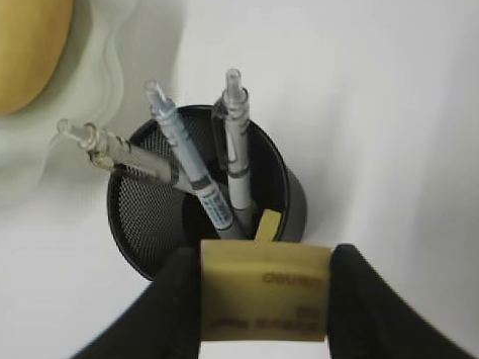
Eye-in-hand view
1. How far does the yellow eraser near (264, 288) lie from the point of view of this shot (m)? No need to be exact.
Approximately 0.11 meters
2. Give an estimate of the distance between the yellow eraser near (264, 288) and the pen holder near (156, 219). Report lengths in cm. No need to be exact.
Approximately 16 centimeters
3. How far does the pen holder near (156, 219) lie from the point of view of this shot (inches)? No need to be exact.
Approximately 10 inches
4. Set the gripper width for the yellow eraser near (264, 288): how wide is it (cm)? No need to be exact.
Approximately 3 centimeters
